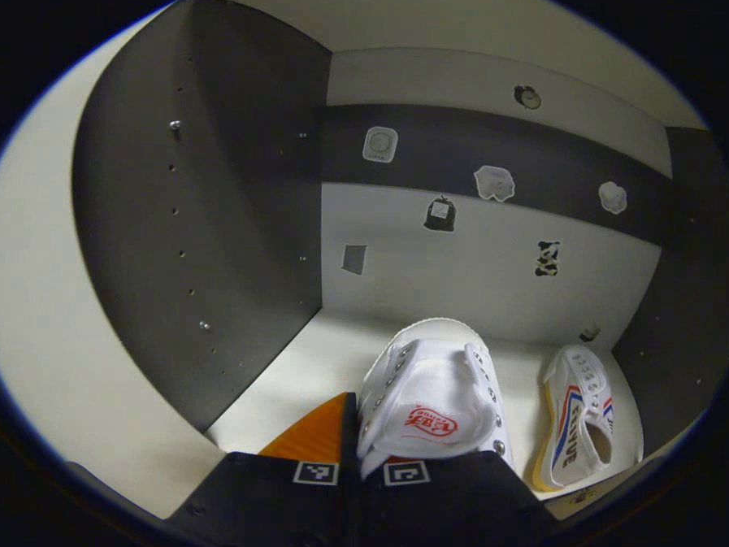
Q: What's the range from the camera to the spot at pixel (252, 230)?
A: Depth: 0.202 meters.
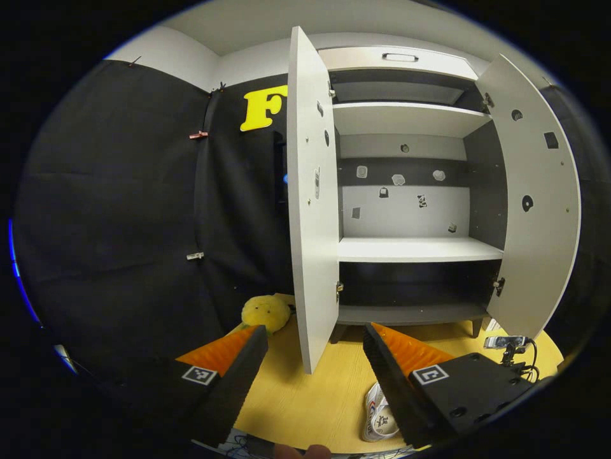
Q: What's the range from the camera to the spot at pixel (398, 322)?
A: Depth: 0.431 meters.
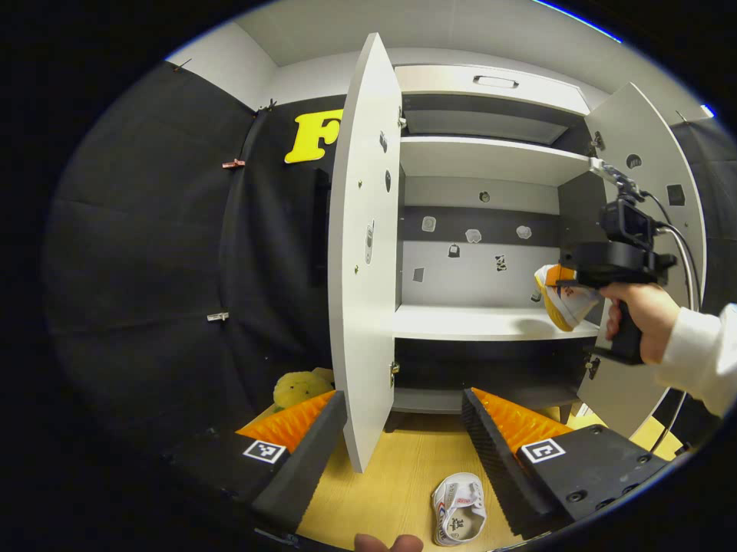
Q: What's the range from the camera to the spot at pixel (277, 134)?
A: Depth: 0.918 meters.
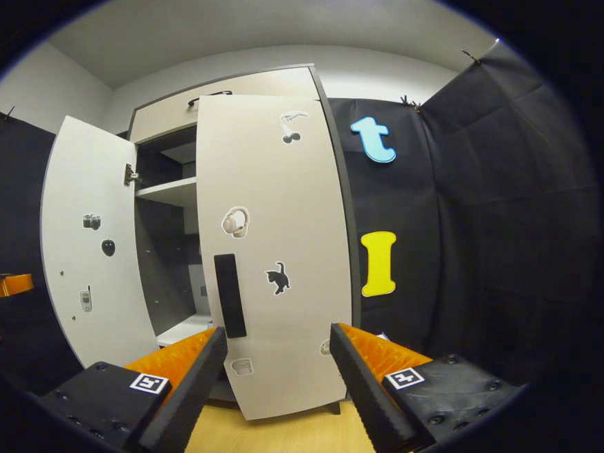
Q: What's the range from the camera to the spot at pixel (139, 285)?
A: Depth: 0.409 meters.
